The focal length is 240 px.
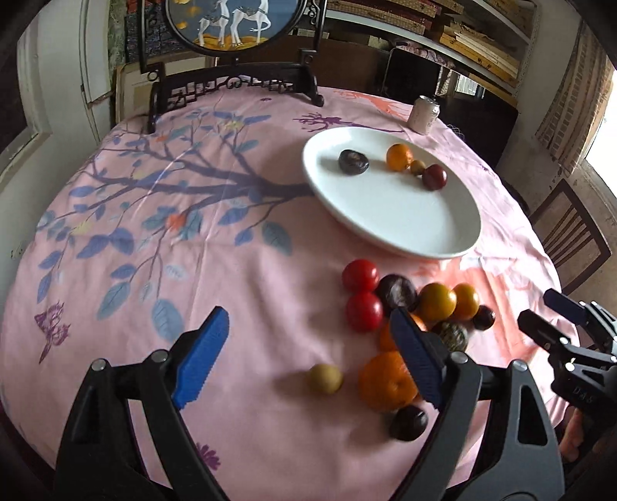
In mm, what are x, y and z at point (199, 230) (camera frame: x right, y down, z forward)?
(-110, -14, 220)

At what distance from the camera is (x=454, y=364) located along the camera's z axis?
0.064m

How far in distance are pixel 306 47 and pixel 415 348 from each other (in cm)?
125.4

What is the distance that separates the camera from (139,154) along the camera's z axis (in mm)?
297

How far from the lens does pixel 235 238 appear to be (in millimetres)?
221

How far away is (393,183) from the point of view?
308 millimetres

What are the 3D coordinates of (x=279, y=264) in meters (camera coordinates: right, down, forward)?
(-0.026, 0.018, 0.211)

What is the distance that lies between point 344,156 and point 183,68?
1163mm

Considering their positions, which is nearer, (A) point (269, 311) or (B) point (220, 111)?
(A) point (269, 311)

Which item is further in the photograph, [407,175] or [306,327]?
[407,175]

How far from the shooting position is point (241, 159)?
0.302m

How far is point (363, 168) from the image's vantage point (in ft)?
0.969

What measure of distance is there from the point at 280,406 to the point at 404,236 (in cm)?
20.8

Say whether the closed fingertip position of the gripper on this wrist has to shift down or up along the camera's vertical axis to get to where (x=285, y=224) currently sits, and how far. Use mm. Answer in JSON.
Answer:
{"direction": "up", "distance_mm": 55}

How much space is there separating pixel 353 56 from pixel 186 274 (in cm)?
122.0

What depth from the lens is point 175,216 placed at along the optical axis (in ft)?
0.745

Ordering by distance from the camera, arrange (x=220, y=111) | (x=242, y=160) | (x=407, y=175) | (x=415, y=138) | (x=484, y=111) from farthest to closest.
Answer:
(x=484, y=111) > (x=415, y=138) > (x=220, y=111) > (x=407, y=175) > (x=242, y=160)

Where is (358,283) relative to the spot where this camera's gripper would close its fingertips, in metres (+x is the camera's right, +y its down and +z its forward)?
(0.041, -0.004, 0.058)

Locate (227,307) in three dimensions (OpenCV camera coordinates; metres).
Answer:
(-0.065, 0.051, 0.178)

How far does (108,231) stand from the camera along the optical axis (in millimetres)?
201

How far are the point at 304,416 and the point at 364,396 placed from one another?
45 mm

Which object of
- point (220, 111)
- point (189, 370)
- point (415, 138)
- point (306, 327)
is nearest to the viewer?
point (189, 370)

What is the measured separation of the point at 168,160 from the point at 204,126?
0.362 ft

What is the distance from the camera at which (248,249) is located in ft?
0.706

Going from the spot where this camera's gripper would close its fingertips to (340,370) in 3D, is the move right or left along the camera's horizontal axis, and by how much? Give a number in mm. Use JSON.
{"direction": "right", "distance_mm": 24}

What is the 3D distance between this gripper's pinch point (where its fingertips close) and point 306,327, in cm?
5.7
